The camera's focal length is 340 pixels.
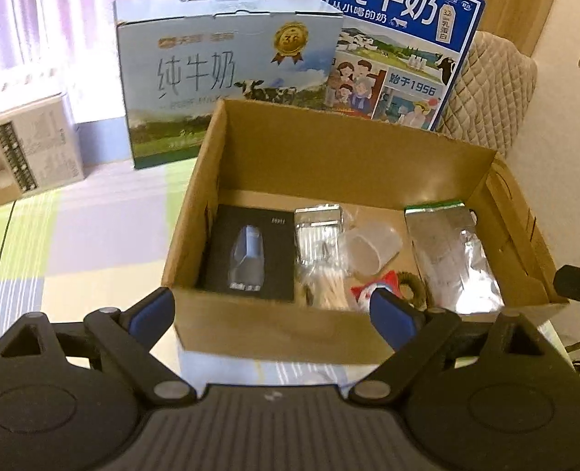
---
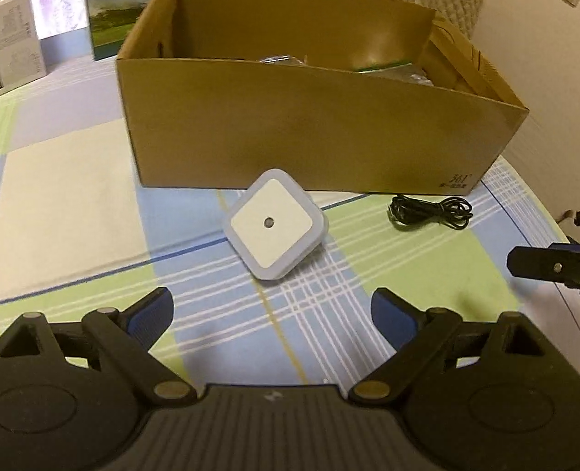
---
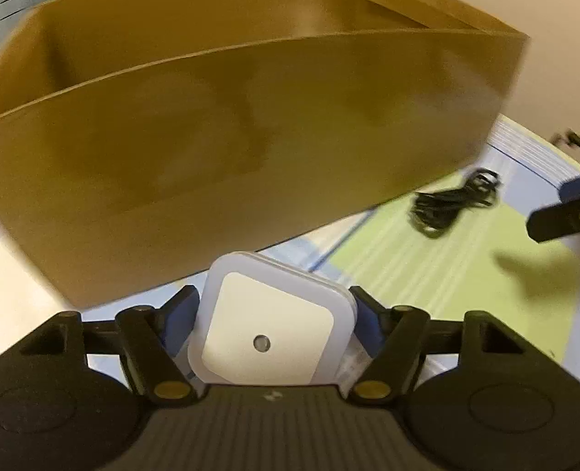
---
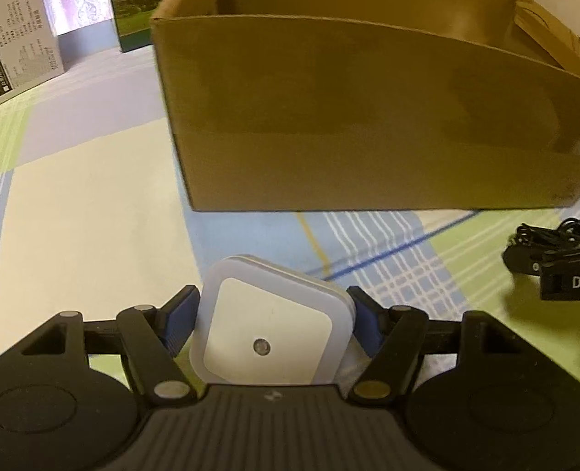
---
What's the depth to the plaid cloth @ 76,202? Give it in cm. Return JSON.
{"value_cm": 20.8}
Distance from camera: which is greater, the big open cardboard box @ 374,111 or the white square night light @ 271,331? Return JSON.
{"value": "big open cardboard box"}
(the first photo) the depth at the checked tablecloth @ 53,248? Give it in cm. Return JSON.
{"value_cm": 32.2}
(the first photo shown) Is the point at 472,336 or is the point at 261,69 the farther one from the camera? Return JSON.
{"value": "point at 261,69"}
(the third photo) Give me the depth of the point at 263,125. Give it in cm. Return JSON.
{"value_cm": 13.1}
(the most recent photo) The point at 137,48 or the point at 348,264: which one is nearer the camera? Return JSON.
{"value": "point at 348,264"}
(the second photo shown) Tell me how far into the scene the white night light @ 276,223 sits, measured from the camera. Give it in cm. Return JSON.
{"value_cm": 24.0}
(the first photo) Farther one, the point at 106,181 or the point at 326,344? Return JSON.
{"value": "point at 106,181"}
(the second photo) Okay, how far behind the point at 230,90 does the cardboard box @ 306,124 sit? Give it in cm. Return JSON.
{"value_cm": 3.4}
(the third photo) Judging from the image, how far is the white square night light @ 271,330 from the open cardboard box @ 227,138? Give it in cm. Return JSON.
{"value_cm": 7.4}
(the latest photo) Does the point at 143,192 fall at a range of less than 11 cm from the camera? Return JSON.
{"value": false}
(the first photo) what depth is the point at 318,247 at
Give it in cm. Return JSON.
{"value_cm": 35.2}
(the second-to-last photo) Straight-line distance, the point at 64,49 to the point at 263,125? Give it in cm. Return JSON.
{"value_cm": 23.4}
